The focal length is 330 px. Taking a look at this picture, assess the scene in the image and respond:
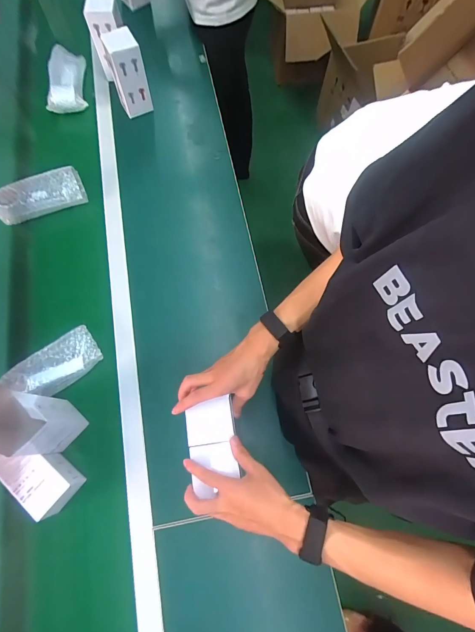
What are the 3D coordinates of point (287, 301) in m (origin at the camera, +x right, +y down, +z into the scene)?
(0.073, -0.022, 0.483)

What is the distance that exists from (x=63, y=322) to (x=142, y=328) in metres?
0.471

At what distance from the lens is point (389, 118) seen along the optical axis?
0.647 meters

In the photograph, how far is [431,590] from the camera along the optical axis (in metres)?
0.318

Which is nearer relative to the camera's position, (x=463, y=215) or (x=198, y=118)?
(x=463, y=215)

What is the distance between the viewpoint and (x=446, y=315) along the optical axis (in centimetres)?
24.3

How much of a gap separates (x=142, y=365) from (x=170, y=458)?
0.675 feet

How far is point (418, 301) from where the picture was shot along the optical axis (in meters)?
0.262

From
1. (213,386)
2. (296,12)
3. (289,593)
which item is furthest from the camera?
(296,12)

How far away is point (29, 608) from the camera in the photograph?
0.632 metres

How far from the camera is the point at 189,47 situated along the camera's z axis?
0.988 m

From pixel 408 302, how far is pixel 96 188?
1.084 m

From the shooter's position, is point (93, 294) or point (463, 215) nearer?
point (463, 215)

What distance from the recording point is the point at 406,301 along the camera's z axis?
0.895 ft

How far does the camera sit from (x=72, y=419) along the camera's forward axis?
0.619m

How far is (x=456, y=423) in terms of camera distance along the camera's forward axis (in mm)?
243

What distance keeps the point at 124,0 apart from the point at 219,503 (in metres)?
1.402

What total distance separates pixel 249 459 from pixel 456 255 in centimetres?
34.8

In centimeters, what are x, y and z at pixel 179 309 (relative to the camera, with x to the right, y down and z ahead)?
(-13.3, -1.4, 74.6)

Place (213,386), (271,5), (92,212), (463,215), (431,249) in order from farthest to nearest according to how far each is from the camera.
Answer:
(271,5) > (92,212) > (213,386) > (431,249) > (463,215)

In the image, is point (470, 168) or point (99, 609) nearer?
point (470, 168)

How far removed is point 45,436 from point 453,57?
6.542 feet

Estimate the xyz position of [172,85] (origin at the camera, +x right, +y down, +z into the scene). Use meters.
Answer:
(-0.207, -0.728, 1.038)
